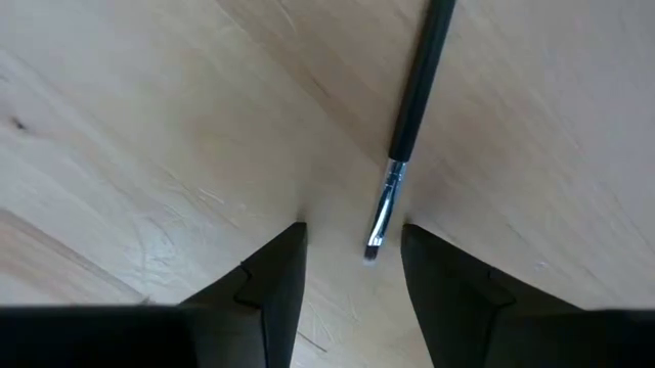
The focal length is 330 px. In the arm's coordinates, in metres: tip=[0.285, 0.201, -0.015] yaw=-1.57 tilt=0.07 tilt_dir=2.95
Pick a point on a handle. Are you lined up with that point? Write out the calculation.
Handle: at (420, 76)
Going straight down, the gripper lands at: (357, 238)
Error right in the picture ≈ 0.013 m
Error up in the picture ≈ 0.052 m
Picture right, in the arm's axes = (cos(yaw), sin(yaw)) = (cos(-1.57), sin(-1.57)) = (0.001, -1.000)
Picture up, in the arm's axes = (-sin(yaw), cos(yaw)) = (1.000, 0.001)
Move = error right · picture right + error up · picture up = 0.013 · (0.001, -1.000) + 0.052 · (1.000, 0.001) = (0.052, -0.013) m
Goal = tip + move = (0.285, 0.201) + (0.052, -0.013) = (0.337, 0.188) m
Distance to move = √(0.052² + (-0.013)²) = 0.054 m
Lined up (within 0.02 m)? 0.054 ≥ 0.02, so no
